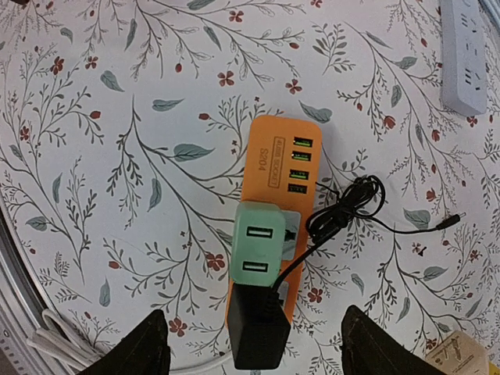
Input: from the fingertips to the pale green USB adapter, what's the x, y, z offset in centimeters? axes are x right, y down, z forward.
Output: (0.3, -3.5, 3.6)
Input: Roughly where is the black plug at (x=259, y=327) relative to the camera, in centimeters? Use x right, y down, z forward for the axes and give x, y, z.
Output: (0.4, 7.0, 11.9)
